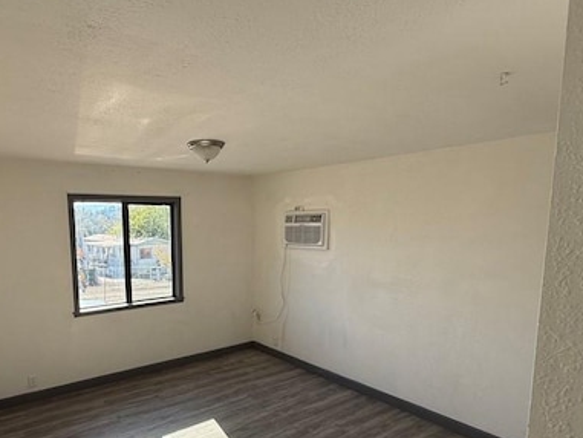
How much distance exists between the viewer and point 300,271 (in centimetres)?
439

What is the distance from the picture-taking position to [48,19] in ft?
3.57

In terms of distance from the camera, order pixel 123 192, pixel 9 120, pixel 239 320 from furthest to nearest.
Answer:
pixel 239 320 → pixel 123 192 → pixel 9 120

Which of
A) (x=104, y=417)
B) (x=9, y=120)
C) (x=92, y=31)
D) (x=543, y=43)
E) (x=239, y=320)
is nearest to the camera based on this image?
(x=92, y=31)

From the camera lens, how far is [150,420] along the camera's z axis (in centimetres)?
298

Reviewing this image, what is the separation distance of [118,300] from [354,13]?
140 inches

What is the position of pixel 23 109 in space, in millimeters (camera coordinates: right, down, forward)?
(-1312, -530, 1825)

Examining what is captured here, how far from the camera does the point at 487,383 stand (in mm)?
3045

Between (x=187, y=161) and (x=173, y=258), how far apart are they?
3.93ft

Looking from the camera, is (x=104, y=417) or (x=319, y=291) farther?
(x=319, y=291)

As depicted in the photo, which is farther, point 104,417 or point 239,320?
point 239,320

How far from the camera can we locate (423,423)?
10.8 ft

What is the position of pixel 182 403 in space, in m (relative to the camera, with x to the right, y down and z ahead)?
(-1.00, 1.69, 3.31)

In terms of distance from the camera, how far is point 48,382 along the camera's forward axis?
10.5ft

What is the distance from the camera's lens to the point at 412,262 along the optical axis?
349 cm

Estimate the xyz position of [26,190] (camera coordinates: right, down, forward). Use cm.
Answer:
(-231, -25, 317)

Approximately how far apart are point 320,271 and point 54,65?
3.24m

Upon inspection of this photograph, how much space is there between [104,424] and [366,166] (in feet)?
10.5

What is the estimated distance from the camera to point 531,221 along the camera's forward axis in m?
2.93

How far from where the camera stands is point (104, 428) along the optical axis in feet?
9.16

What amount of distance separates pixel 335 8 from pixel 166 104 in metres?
1.00

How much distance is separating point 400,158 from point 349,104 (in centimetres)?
163

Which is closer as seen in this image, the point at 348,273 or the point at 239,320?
the point at 348,273
